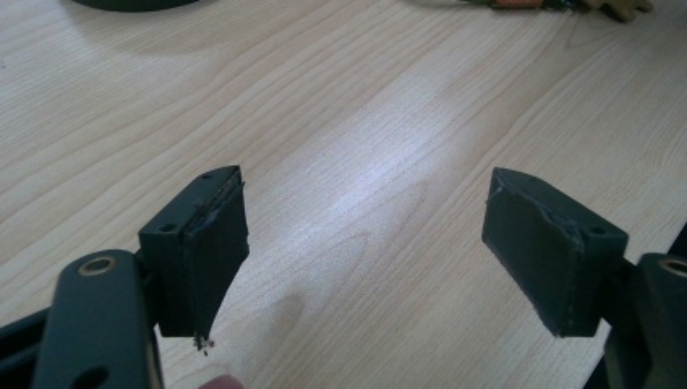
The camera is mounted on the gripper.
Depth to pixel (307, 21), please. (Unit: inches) I'd say 8.6 inches.
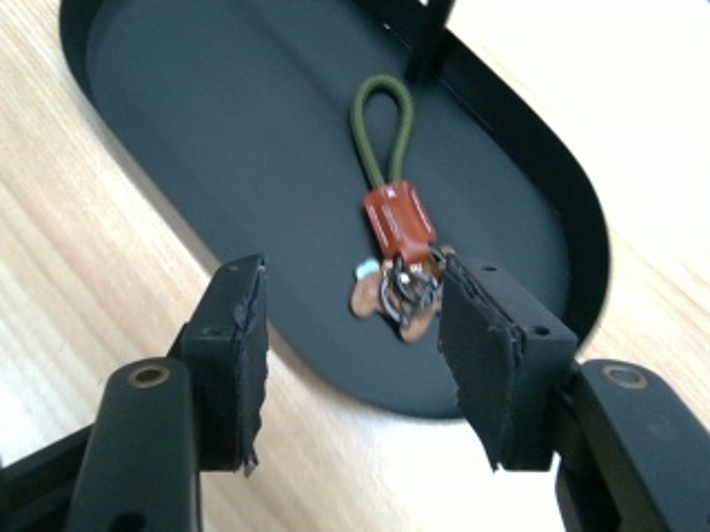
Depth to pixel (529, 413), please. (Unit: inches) I'd say 3.0 inches.
